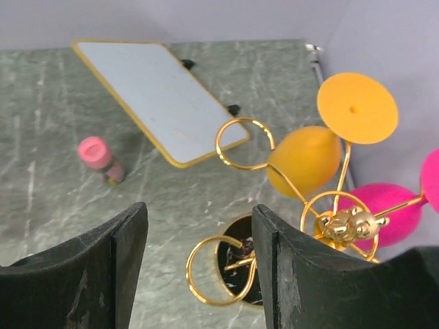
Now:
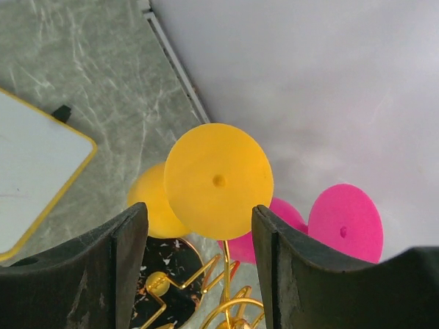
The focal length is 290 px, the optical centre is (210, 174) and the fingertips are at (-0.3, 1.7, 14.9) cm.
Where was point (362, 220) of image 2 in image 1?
out of view
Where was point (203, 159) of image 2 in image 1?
[346, 93]
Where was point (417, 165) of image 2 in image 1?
out of view
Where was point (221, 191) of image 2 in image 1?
[355, 116]
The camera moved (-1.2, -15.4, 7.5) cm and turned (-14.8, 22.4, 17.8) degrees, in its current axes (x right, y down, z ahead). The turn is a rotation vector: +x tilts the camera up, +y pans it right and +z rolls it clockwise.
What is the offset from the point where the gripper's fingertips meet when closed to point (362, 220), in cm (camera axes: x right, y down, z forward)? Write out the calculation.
Same point in image 1: out of view, so can't triangulate
Depth: about 22.7 cm
Right of the camera = (x - centre x) * depth / focal length = (362 - 210) * 22.7 / 290 = 11.9 cm
Down from the camera = (y - centre y) * depth / focal length = (220 - 174) * 22.7 / 290 = 3.6 cm
Offset = (right, down, depth) - fingertips = (11.9, 3.6, 22.7) - (-0.3, 1.7, 14.9) = (12.2, 1.9, 7.8) cm
Between the fingers? no
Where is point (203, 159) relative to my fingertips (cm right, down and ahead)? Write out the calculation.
Same point in image 1: (346, 93)
Lens distortion: small
Corrected for the turn = (346, 93) rotated by (14.8, -22.4, -17.8) degrees = (190, -8)
Parallax in y = -8 - 159 = -167 px
Pixels from centre = -8 - 174 = -182 px
Depth = (focal length * move down - pixels from centre * move ahead) / parallax = (290 * (-15.4) - (-182) * 7.5) / (-167) = (-4466 - (-1365)) / (-167) = -3101 / (-167) = 18.6 cm
Right of the camera = (x - centre x) * depth / focal length = (203 - 210) * 18.6 / 290 = -0.4 cm
Down from the camera = (y - centre y) * depth / focal length = (159 - 174) * 18.6 / 290 = -1.0 cm
Offset = (right, down, depth) - fingertips = (-0.4, -1.0, 18.6) - (-0.3, 1.7, 14.9) = (-0.1, -2.7, 3.7) cm
Between the fingers? no
